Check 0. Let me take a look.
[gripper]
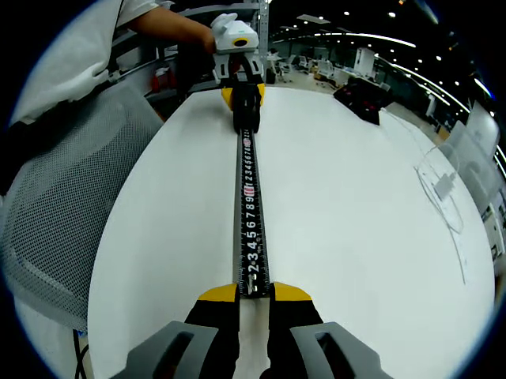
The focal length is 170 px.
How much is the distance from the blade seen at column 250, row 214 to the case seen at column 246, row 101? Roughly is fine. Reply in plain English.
I get 8 inches.

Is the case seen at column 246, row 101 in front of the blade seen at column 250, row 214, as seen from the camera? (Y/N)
N.

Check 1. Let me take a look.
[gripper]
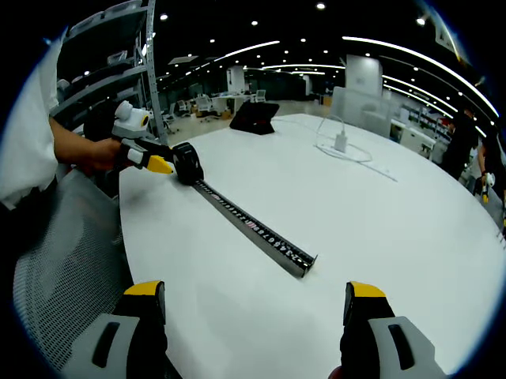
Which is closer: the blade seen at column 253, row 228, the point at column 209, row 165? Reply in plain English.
It looks like the blade seen at column 253, row 228 is nearer.

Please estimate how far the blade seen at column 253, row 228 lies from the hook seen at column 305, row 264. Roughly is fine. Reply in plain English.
Close to 4 inches.

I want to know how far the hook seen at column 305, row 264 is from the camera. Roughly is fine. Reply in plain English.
It's roughly 7 inches from the lens.

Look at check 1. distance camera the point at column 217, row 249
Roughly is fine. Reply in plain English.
I'd say 9 inches.

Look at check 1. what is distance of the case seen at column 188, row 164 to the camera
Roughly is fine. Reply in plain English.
Approximately 13 inches.

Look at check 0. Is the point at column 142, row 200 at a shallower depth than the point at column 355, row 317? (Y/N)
N.

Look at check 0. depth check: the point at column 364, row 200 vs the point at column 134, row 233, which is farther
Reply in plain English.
The point at column 364, row 200 is further away.

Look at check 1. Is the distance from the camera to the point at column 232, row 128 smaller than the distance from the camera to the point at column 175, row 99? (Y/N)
Y.

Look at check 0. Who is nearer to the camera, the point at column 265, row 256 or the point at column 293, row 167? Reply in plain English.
The point at column 265, row 256, by the look of it.

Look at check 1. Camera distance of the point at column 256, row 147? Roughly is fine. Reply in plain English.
Looks like 19 inches.

